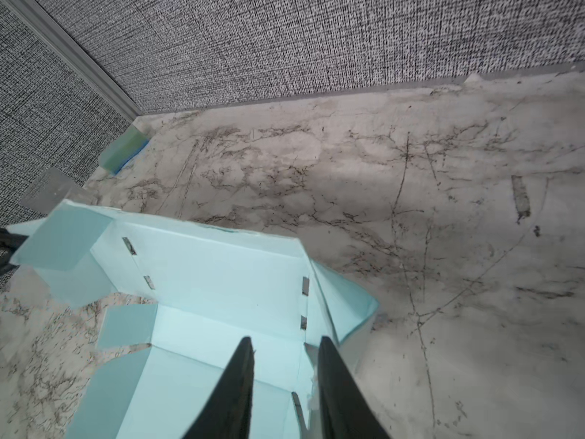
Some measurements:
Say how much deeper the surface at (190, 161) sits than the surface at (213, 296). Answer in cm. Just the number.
24.4
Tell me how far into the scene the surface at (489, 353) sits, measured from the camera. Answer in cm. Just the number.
17.9
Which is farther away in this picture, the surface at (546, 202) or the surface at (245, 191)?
surface at (245, 191)
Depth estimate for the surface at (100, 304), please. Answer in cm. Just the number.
36.0
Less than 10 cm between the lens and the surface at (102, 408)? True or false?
false
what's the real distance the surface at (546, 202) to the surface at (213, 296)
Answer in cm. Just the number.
28.3
